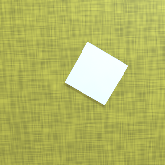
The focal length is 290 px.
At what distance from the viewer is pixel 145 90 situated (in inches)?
15.12

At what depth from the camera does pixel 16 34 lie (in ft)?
1.277

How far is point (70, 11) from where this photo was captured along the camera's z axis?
37.7 cm

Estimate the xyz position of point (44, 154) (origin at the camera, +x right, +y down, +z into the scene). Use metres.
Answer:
(-0.053, 0.101, 0.413)

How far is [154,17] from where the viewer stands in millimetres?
367

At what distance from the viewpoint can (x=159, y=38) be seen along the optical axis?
37.1 centimetres

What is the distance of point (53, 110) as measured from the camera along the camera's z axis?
0.401m

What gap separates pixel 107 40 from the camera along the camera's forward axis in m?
0.378

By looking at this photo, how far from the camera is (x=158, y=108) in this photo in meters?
0.386

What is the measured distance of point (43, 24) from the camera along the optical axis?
384 millimetres
